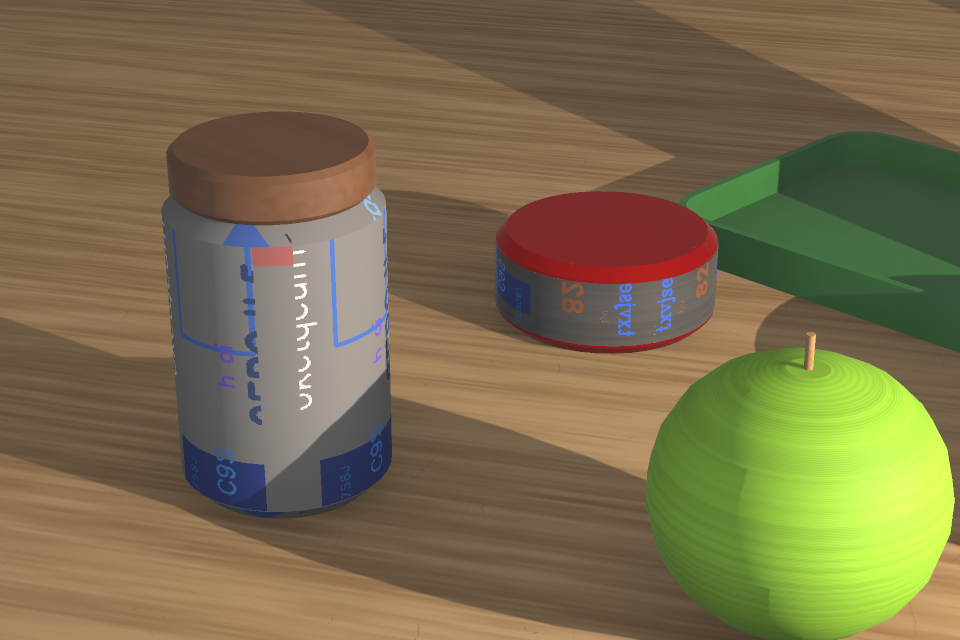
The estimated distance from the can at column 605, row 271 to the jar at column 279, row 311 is 165 millimeters.
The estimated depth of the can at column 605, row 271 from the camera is 655 millimeters.
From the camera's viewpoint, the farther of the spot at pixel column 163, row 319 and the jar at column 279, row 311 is the spot at pixel column 163, row 319.
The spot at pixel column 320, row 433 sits 548 millimeters from the camera.
